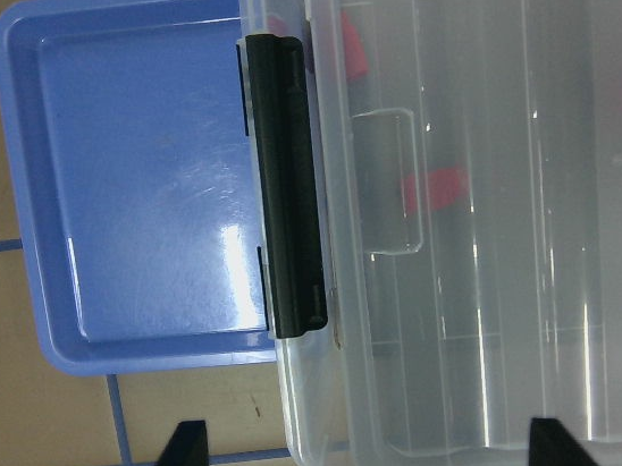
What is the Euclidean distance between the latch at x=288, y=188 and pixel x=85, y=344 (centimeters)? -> About 31.3cm.
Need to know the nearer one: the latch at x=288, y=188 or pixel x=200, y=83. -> The latch at x=288, y=188.
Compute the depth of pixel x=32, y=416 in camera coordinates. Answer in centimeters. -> About 53.2cm.
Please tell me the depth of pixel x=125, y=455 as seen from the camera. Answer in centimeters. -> About 52.9cm.
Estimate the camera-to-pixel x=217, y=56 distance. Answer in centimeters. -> About 47.4cm.
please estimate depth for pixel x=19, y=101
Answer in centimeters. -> About 47.5cm.
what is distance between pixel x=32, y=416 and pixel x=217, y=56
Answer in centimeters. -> About 39.7cm.
